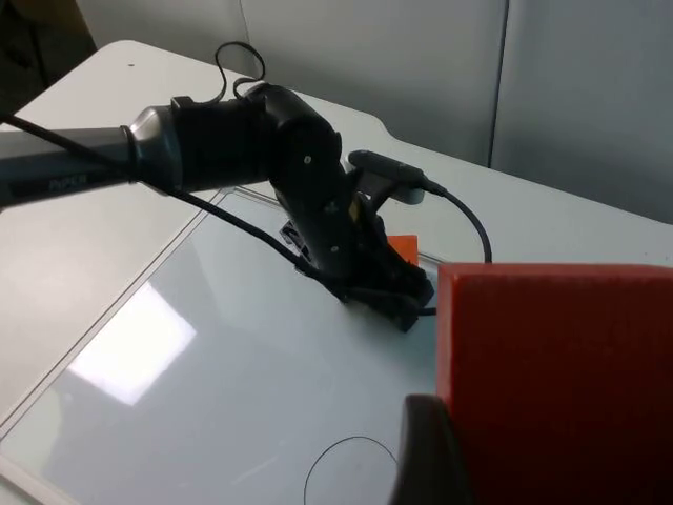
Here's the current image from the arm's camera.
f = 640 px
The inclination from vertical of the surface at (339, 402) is 89°.
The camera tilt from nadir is 42°.
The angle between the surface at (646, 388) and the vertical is 48°.
